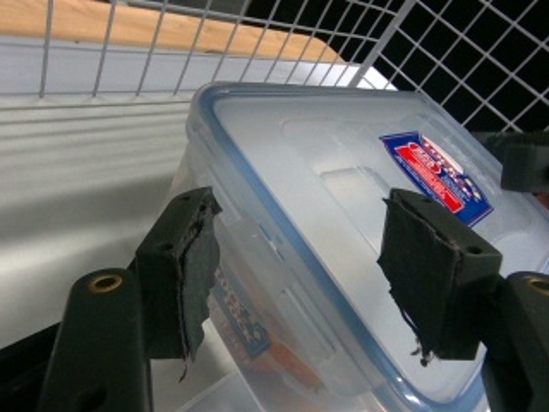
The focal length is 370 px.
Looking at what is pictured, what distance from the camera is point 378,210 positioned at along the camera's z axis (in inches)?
4.80

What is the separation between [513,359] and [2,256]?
0.483 ft

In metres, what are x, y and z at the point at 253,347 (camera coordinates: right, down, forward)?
(-0.007, 0.044, 0.115)

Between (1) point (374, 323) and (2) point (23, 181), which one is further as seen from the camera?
(2) point (23, 181)

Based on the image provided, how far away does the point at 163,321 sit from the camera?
2.90 inches

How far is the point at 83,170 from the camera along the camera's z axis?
0.164 metres

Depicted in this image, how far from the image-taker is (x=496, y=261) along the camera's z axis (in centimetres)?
6.7

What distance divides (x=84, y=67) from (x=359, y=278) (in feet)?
0.660

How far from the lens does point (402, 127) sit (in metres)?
0.183

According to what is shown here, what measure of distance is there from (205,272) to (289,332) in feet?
0.105

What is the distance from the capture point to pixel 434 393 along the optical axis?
0.269 feet

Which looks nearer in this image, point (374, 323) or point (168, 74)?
point (374, 323)

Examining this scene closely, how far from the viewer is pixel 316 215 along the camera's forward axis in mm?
115

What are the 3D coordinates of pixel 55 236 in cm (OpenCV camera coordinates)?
(-8.3, 1.1, 13.9)

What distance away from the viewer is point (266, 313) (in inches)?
4.02

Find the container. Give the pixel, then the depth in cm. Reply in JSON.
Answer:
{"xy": [349, 213], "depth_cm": 11.2}

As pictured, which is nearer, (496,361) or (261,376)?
(496,361)

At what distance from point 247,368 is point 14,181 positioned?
0.116 meters
